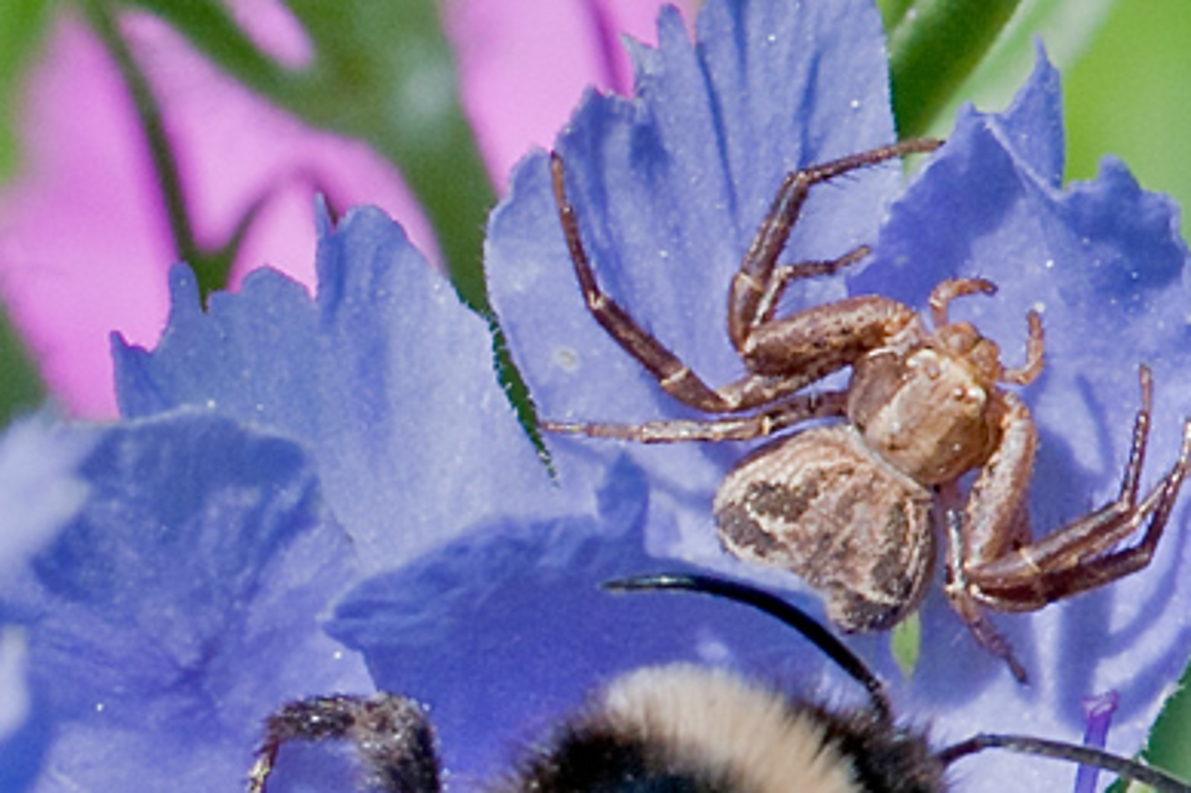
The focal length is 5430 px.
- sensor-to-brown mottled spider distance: 3 inches
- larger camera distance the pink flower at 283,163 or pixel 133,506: the pink flower at 283,163
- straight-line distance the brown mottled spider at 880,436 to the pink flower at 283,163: 1 inch
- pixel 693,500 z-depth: 4 inches
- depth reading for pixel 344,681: 3 inches
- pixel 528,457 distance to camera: 3 inches
